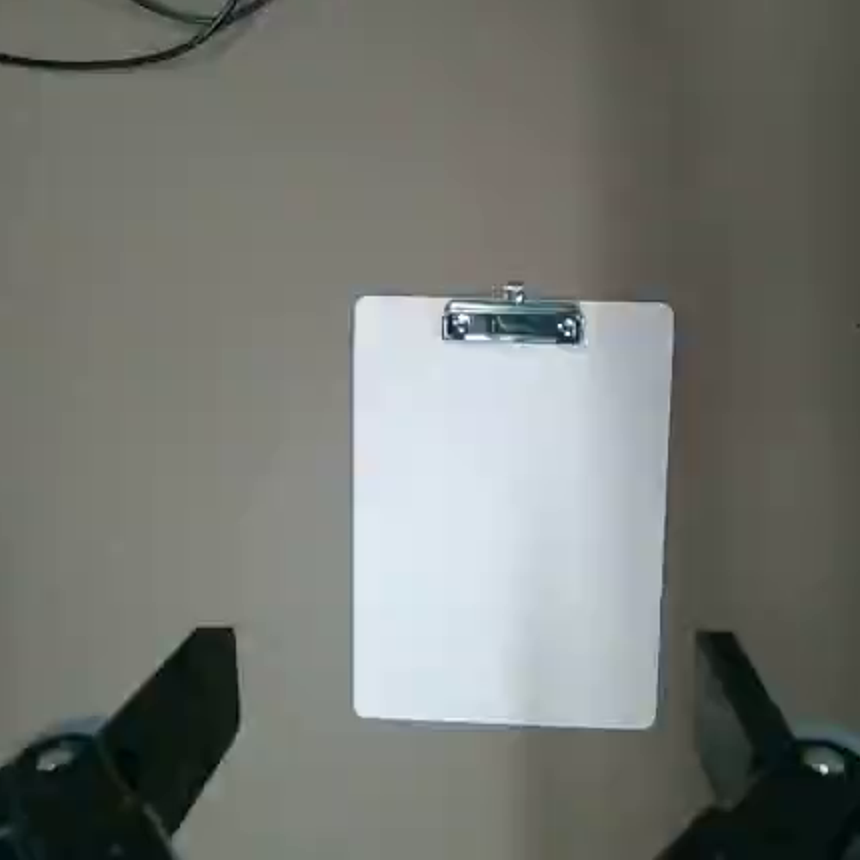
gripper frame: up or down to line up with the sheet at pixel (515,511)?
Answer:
Down.
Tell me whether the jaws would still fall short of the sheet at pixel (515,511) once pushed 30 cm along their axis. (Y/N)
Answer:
Y.
